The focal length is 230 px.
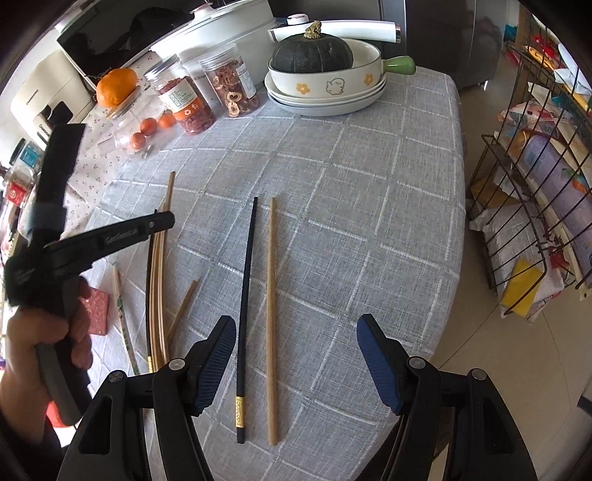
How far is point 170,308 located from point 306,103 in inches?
11.22

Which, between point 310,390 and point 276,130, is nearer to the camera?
point 310,390

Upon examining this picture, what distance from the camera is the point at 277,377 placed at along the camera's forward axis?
17.6 centimetres

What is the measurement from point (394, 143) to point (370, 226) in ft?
0.378

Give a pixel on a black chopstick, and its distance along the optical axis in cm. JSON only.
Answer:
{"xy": [245, 295], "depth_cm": 20.3}

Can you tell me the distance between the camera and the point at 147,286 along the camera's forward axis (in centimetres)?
22.9

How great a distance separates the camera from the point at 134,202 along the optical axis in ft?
0.972

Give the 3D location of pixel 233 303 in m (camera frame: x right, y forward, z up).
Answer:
(-0.060, 0.207, -0.040)

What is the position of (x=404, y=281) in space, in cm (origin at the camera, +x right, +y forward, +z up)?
(9.1, 17.9, -1.7)

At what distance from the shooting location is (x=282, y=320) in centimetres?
19.2

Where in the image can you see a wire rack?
(536, 204)

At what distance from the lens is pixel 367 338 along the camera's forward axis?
0.102 m

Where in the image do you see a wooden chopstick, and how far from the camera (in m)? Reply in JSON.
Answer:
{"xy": [272, 315], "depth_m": 0.191}

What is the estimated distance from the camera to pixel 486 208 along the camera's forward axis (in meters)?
0.315

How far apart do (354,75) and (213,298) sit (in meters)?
0.285

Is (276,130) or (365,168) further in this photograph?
(276,130)

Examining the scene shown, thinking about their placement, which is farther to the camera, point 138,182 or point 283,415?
point 138,182

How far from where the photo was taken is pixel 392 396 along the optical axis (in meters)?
0.066

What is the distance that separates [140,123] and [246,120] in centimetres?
23.3

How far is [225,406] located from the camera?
0.176 m
